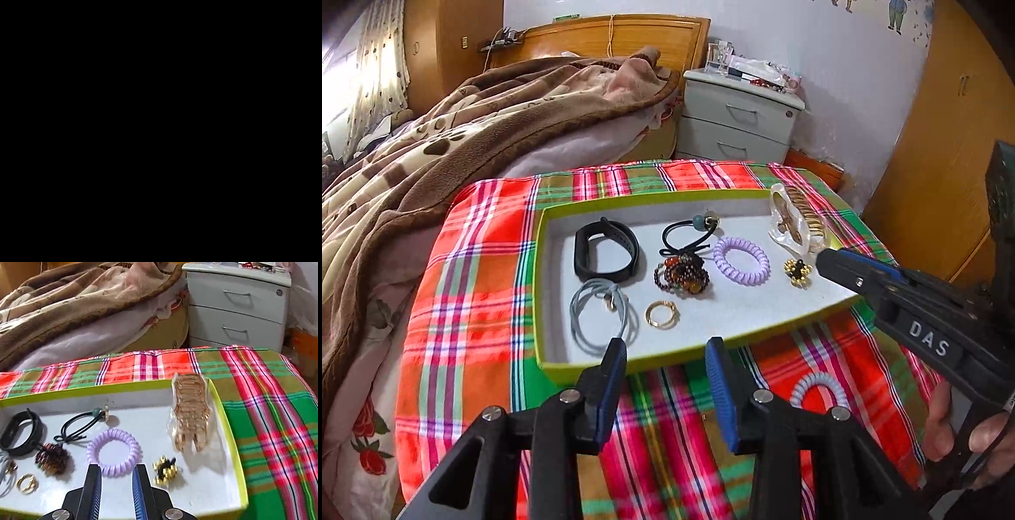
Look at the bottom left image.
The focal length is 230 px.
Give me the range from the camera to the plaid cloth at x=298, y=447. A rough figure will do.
The distance between the camera and the plaid cloth at x=298, y=447 comes out to 0.20 m.

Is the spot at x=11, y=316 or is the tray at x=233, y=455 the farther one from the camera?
Between the spot at x=11, y=316 and the tray at x=233, y=455, the more distant from the lens is the spot at x=11, y=316.

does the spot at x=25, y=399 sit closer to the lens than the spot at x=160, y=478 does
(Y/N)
N.

